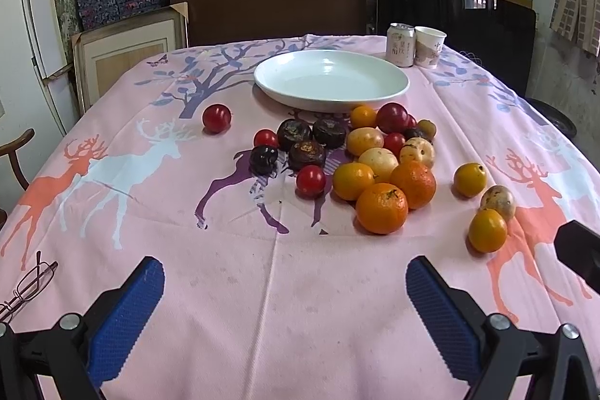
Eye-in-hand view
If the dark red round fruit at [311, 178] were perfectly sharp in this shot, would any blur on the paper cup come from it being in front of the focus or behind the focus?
Behind the focus

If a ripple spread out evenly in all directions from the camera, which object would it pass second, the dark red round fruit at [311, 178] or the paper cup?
The paper cup

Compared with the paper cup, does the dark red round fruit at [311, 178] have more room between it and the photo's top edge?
Yes

